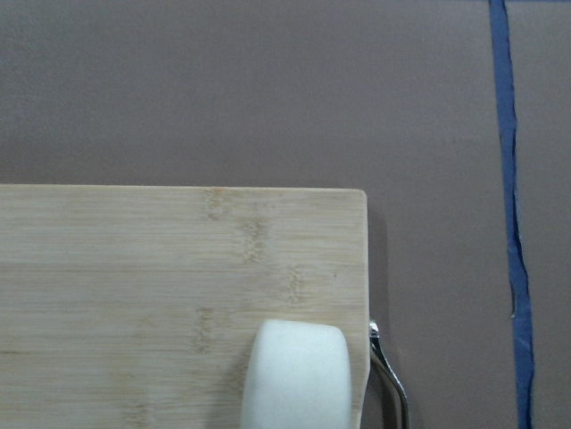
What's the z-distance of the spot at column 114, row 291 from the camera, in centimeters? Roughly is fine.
18
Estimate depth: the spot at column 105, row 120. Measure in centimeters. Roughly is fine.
21
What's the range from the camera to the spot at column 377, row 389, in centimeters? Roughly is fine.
19
